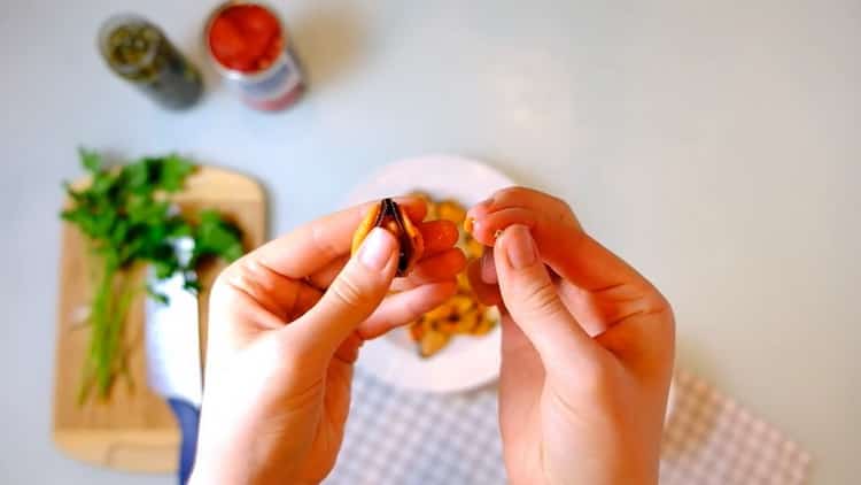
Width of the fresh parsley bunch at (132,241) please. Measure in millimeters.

183 mm

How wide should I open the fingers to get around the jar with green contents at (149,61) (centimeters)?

5.4 cm

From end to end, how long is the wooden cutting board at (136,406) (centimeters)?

31.9 cm

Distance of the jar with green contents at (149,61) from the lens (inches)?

41.5 in

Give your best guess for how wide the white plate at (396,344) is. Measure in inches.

8.8 in

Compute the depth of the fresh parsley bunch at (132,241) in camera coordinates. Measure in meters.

1.094 m

